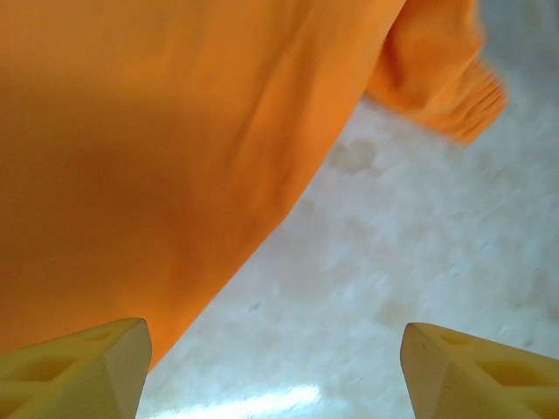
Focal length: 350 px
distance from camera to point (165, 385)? 17.3 centimeters
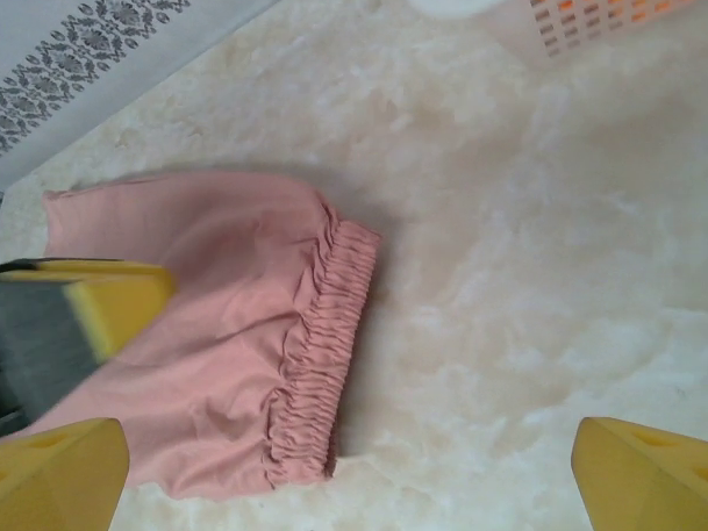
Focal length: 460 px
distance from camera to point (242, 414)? 28.4 centimeters
